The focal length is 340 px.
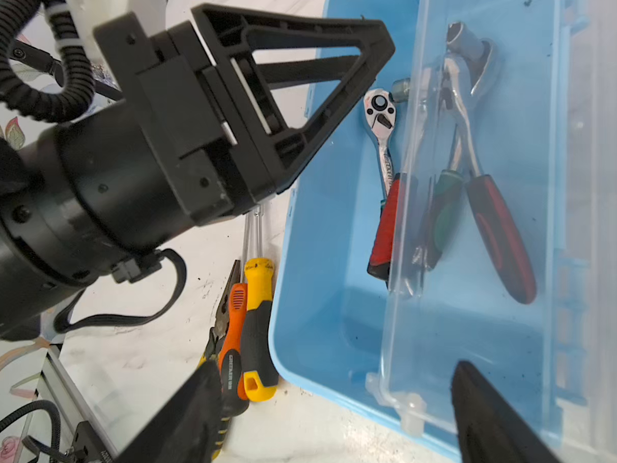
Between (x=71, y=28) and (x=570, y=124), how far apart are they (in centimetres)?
21.3

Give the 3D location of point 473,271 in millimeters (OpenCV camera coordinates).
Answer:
(107, 23, 216)

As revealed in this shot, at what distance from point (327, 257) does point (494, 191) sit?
0.123m

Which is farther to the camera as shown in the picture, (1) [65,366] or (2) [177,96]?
(1) [65,366]

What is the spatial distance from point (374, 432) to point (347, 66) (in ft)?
0.739

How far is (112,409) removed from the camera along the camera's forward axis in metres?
0.488

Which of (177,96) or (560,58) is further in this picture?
(560,58)

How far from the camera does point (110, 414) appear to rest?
0.488m

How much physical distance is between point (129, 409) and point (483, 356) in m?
0.428

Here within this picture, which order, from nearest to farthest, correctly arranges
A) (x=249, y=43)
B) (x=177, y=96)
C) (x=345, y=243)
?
(x=177, y=96)
(x=249, y=43)
(x=345, y=243)

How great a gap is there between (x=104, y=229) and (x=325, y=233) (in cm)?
15.2

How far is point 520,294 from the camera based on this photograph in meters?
0.197

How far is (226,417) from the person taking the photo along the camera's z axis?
1.093 ft

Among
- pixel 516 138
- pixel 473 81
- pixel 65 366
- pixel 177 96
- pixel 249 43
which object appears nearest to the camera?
pixel 177 96

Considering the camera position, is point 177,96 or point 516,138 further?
point 516,138

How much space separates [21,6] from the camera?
13.0 centimetres

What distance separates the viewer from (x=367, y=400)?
182mm

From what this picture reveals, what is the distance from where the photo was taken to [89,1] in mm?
142

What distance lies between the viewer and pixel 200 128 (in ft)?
0.345

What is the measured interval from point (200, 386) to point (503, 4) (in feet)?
0.931

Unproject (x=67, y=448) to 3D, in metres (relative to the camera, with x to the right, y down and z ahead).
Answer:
(-0.311, 0.262, 0.507)

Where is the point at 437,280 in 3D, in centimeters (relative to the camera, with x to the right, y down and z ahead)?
(8.8, 3.0, 23.1)

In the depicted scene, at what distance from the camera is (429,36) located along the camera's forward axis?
0.155m
